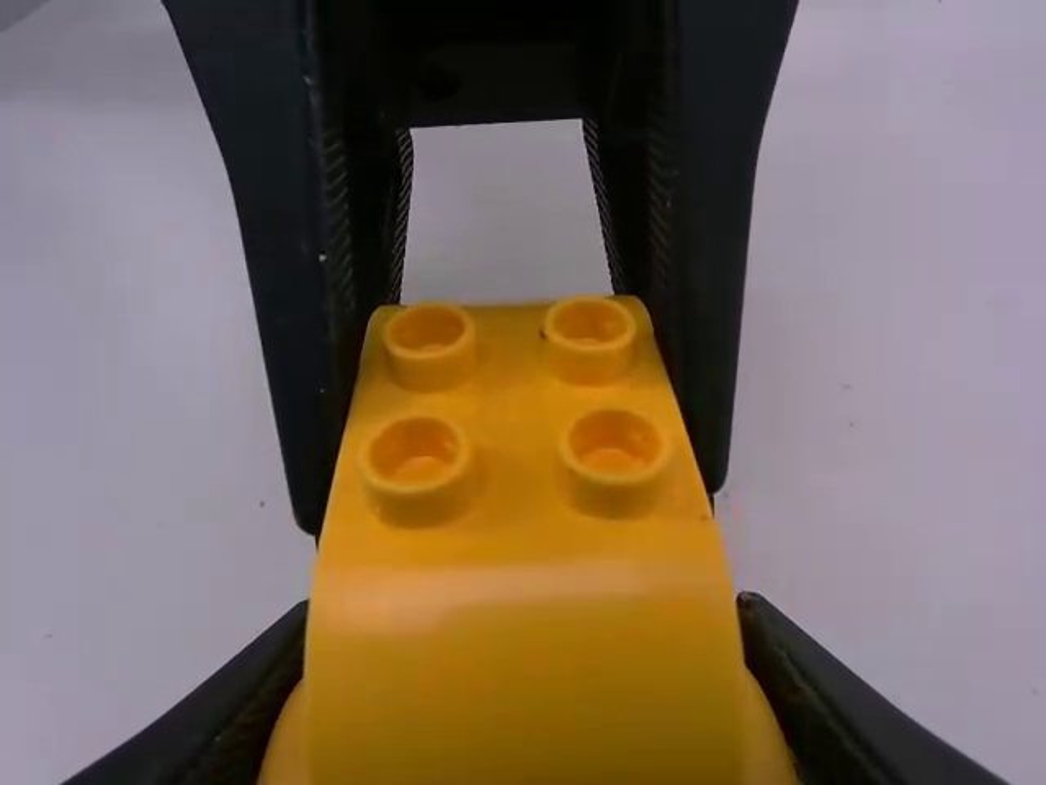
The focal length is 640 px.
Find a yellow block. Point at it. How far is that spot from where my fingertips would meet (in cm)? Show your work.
Where the fingertips would meet: at (529, 635), depth ≈ 9.5 cm
Yellow block: at (525, 622), depth ≈ 5.0 cm
Forward = object depth - fingertip depth = 5.0 - 9.5 = -4.5 cm
Right of the fingertips ≈ -0.1 cm
Down from the fingertips ≈ -1.8 cm
Straight-line distance = √(forward² + right² + down²) = √((-4.5)² + (-0.1)² + (-1.8)²) = 4.8 cm
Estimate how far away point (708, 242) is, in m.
0.065
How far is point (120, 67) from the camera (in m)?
0.287
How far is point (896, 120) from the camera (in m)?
0.241
